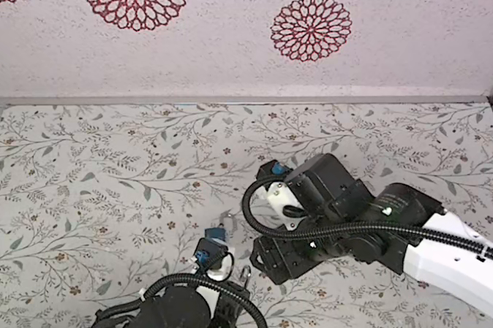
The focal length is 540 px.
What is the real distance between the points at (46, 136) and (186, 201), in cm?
35.1
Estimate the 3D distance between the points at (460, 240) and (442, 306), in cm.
47.5
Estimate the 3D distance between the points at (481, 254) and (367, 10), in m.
0.731
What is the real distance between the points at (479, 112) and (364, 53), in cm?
29.4
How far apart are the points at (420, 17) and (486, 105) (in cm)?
28.5
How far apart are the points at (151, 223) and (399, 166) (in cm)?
51.9
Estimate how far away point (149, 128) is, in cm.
119.1
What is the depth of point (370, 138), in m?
1.169
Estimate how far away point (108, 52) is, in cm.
118.4
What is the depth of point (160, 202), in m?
1.066
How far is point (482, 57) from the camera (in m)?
1.201
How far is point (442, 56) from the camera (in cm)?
120.7
